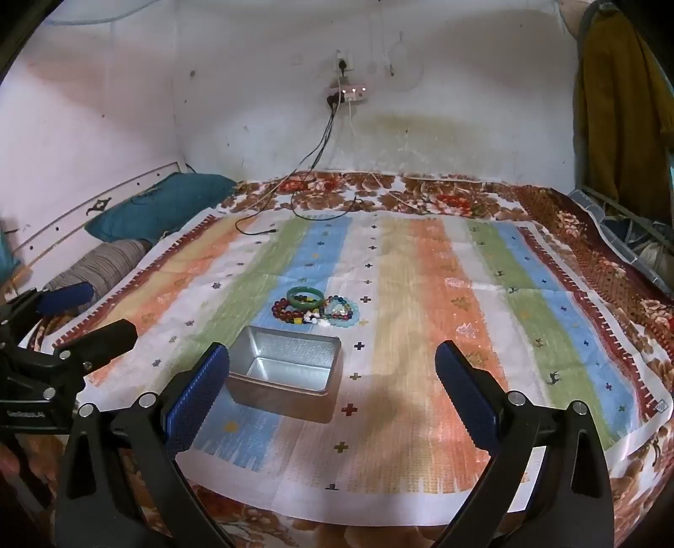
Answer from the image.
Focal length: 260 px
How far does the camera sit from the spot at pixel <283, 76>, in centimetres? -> ~88.5 cm.
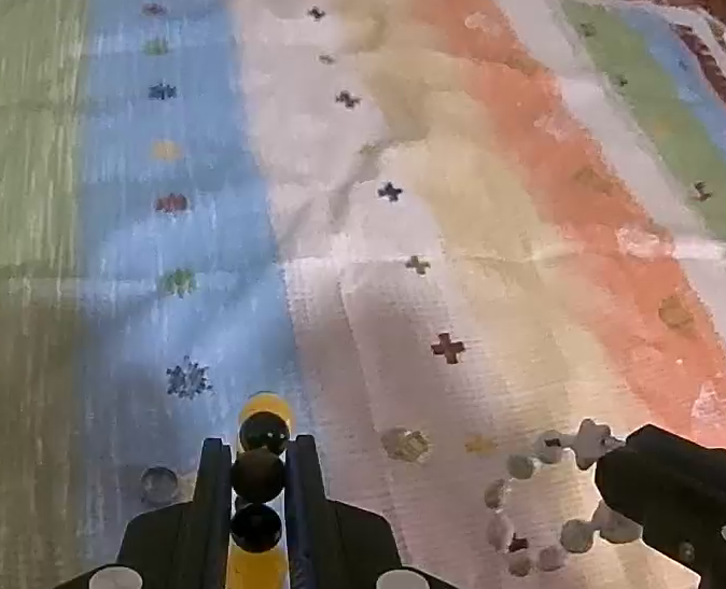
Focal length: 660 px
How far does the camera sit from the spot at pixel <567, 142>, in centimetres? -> ~52.5 cm.
